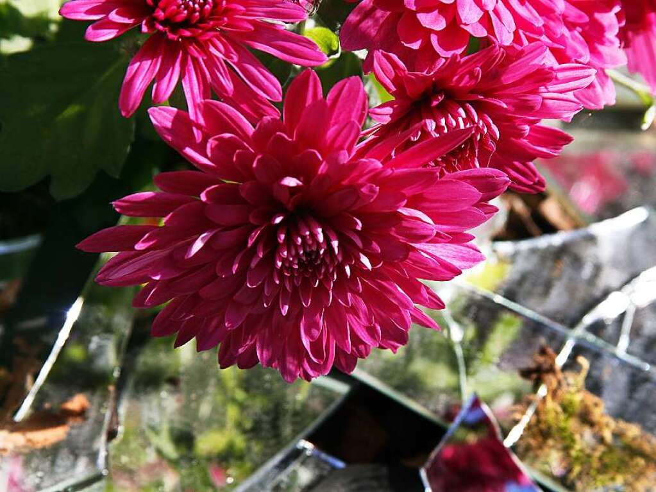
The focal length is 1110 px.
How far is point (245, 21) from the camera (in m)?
0.20
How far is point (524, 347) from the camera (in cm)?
28.4
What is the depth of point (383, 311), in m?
0.21
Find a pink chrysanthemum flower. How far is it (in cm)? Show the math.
Pixel: (295, 234)
Edges: (83, 247), (492, 211)
Span in pixels = sqrt((492 - 83)^2 + (247 - 211)^2) = 411 px
Physical span: about 7.3 cm
Distance = focal length * physical span / span in pixels = 1110 * 7.3 / 411 = 19.7 cm
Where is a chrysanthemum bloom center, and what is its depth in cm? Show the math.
Pixel: (454, 120)
Edges: (426, 95), (490, 152)
Span in pixels = sqrt((490 - 426)^2 + (152 - 95)^2) = 86 px
Physical span: about 1.5 cm
Distance = focal length * physical span / span in pixels = 1110 * 1.5 / 86 = 19.4 cm
